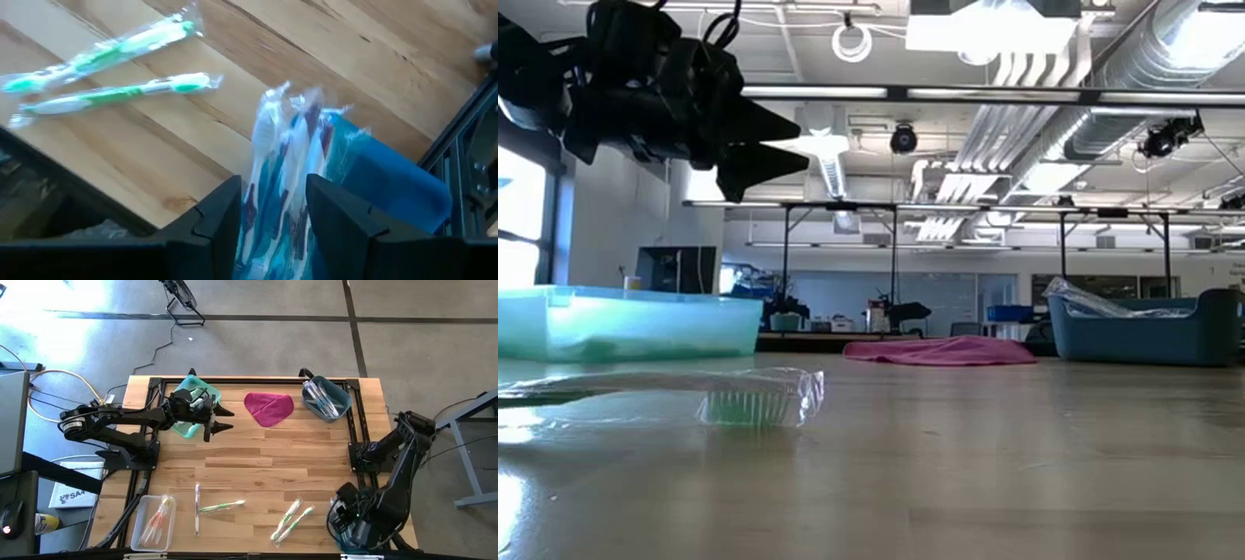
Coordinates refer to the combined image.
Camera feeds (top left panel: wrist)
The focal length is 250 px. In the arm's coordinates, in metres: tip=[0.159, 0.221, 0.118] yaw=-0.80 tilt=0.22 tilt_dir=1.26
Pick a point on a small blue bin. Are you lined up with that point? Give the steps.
Small blue bin: pixel (389, 186)
Going straight down, the gripper lands at: (279, 157)
Error right in the image ≈ 0.075 m
Error up in the image ≈ -0.022 m
Image right, in the arm's axes = (cos(yaw), sin(yaw)) = (cos(-0.80), sin(-0.80)) = (0.697, -0.717)
Image up, in the arm's axes = (-sin(yaw), cos(yaw)) = (0.717, 0.697)
Move = error right × image right + error up × image up = 0.075 × (0.697, -0.717) + (-0.022) × (0.717, 0.697) = (0.037, -0.069) m
New position = tip + move = (0.159, 0.221) + (0.037, -0.069) = (0.196, 0.152) m
Distance to move = √(0.037² + (-0.069)²) = 0.078 m
Lined up (within 0.02 m)? 0.078 ≥ 0.02, so no
